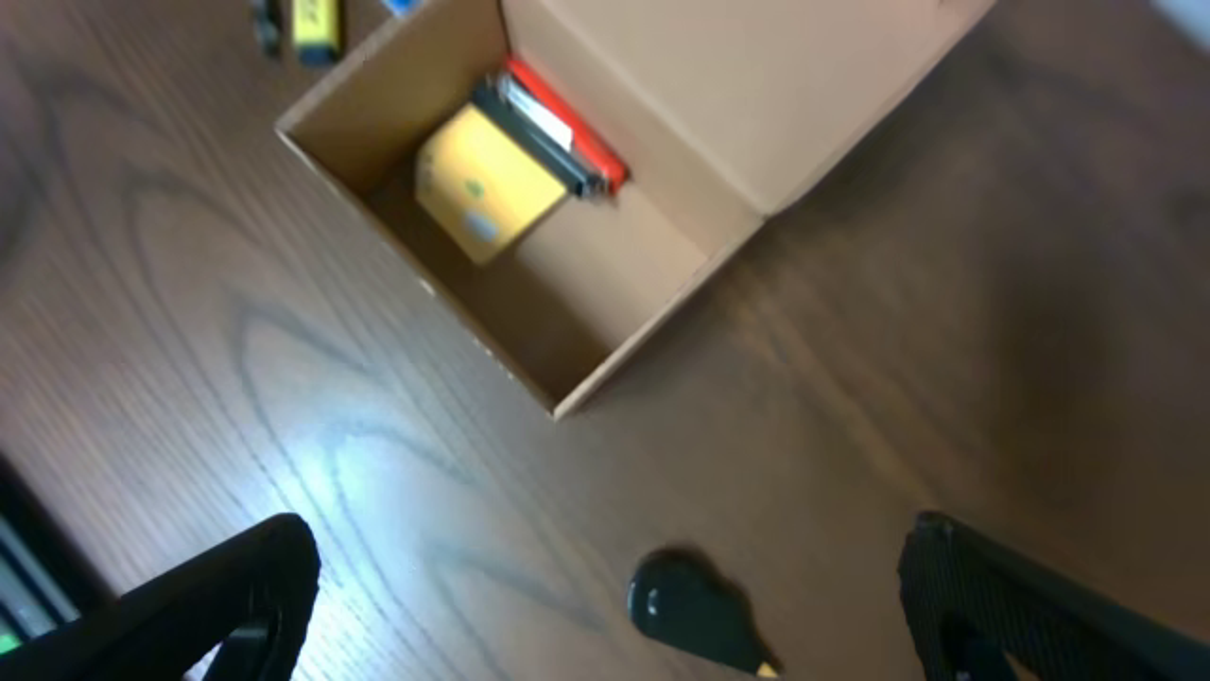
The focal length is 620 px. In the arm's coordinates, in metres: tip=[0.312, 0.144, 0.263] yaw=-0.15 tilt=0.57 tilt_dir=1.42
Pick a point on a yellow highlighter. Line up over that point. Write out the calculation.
Yellow highlighter: pixel (316, 46)
Where the gripper would land: (599, 462)
Offset right in the image ≈ -0.179 m
Offset up in the image ≈ 0.254 m
Image right, in the arm's axes = (cos(yaw), sin(yaw)) = (cos(-0.15), sin(-0.15)) = (0.989, -0.149)
Image up, in the arm's axes = (-sin(yaw), cos(yaw)) = (0.149, 0.989)
Move = offset right * image right + offset up * image up = -0.179 * (0.989, -0.149) + 0.254 * (0.149, 0.989) = (-0.139, 0.278) m
Target = tip + move = (0.312, 0.144) + (-0.139, 0.278) = (0.173, 0.422) m
Distance to move = sqrt((-0.139)^2 + 0.278^2) = 0.311 m
Lined up to begin with (within 0.02 m)? 0.311 >= 0.02, so no
